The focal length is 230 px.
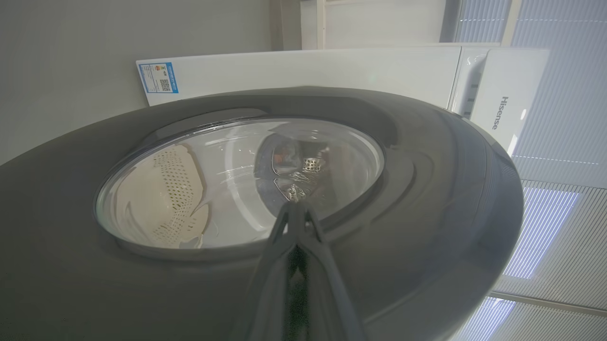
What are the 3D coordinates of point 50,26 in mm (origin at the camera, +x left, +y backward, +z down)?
(465, -398, -255)

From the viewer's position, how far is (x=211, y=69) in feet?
1.679

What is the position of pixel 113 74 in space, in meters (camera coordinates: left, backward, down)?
(0.428, -0.512, -0.204)

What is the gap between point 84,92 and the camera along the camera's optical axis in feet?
1.523

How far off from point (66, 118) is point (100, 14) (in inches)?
9.30

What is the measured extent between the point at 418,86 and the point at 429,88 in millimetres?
18

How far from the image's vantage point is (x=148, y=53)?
1.898 ft

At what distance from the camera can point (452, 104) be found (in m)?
0.358

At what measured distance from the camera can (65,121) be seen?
438mm

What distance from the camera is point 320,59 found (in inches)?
16.23

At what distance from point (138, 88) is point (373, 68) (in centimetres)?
55.9

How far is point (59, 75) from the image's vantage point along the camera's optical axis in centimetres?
42.1

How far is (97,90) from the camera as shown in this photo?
487 mm

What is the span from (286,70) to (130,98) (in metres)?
0.404

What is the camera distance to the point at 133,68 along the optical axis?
0.553 m

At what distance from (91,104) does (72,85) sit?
0.154 ft

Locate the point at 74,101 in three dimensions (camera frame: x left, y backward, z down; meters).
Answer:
(0.459, -0.450, -0.126)
